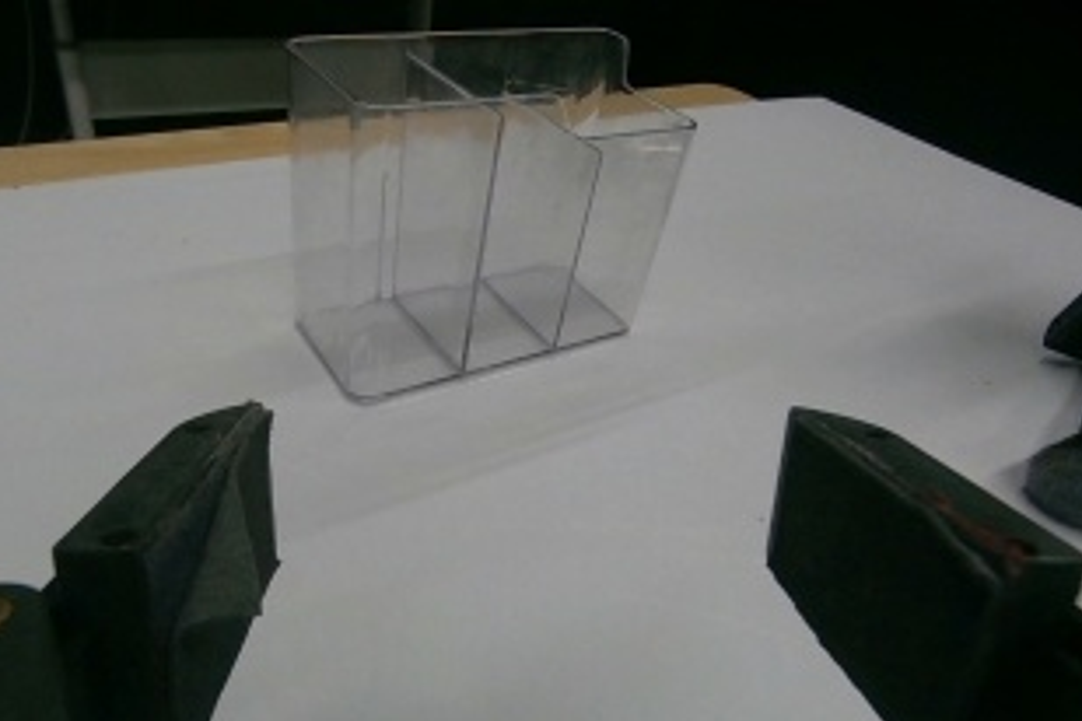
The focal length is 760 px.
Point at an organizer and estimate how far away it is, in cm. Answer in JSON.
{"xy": [477, 194], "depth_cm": 22.8}
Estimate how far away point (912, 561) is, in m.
0.075
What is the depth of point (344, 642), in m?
0.190
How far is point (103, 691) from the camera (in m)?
0.070
